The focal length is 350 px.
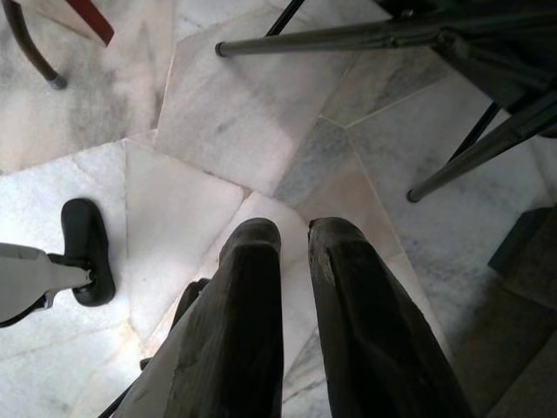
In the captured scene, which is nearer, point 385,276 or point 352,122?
point 385,276

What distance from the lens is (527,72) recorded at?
23.2cm

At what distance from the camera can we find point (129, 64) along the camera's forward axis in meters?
0.614

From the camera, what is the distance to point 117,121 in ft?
2.063

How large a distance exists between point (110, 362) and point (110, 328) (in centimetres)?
6.4

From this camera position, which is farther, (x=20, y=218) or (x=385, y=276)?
(x=20, y=218)

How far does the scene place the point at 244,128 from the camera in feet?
2.104

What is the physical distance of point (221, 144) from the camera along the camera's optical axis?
0.640m

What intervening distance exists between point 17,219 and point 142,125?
282 mm

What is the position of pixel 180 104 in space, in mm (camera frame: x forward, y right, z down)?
(633, -175, -181)

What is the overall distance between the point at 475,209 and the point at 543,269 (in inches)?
6.76

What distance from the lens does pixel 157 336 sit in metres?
0.644

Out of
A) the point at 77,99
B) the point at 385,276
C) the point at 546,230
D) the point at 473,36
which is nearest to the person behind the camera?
the point at 385,276

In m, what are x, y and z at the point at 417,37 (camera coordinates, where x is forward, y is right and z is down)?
(0.241, 0.097, -0.116)

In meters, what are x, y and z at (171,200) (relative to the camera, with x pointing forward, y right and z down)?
(0.638, -0.192, -0.008)

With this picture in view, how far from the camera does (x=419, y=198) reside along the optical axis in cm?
61.2

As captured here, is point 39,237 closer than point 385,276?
No

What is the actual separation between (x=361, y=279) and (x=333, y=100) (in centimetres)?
61.5

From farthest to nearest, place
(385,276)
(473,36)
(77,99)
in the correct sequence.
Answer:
(77,99) → (473,36) → (385,276)

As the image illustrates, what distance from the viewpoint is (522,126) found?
26.9 cm

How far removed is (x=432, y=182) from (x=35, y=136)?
674 millimetres

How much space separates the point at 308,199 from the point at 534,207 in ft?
1.387

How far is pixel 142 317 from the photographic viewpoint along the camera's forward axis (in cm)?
64.2
